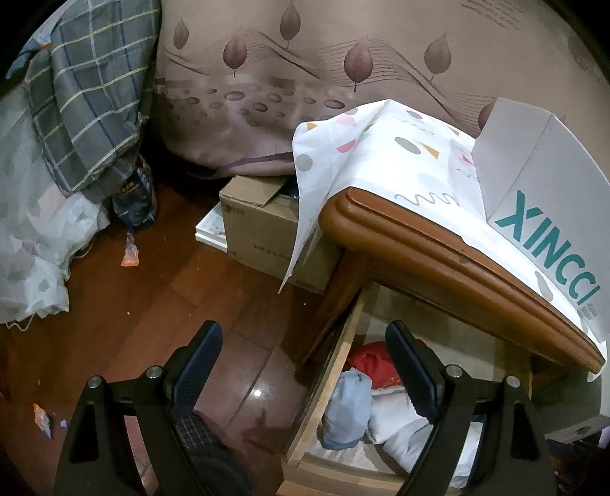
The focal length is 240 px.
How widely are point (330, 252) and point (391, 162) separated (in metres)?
0.362

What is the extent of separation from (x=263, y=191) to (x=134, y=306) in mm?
486

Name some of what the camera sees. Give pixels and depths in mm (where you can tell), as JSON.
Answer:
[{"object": "cardboard box", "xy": [263, 232], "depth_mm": 534}, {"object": "red garment", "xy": [370, 358], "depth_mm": 244}, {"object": "white XINCCI box", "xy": [541, 198]}]

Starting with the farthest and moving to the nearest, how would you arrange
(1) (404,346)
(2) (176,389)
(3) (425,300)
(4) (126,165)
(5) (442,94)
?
(4) (126,165)
(5) (442,94)
(3) (425,300)
(1) (404,346)
(2) (176,389)

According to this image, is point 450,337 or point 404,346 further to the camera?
point 450,337

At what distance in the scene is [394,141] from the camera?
0.678 ft

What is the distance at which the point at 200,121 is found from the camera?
1.686 ft

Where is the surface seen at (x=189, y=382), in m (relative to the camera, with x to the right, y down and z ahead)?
(-0.043, 0.046, 0.071)

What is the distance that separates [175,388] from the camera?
62 millimetres

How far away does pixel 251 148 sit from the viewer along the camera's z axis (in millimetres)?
541

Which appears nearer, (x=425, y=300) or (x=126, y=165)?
(x=425, y=300)

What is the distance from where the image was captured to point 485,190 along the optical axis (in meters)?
0.178

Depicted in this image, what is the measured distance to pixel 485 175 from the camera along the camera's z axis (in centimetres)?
18.7

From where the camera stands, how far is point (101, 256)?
597mm

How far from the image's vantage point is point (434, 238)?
0.129m

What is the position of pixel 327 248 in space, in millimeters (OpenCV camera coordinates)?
(53, -24, 525)

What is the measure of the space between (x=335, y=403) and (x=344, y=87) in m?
0.528

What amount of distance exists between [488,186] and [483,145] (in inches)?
4.19
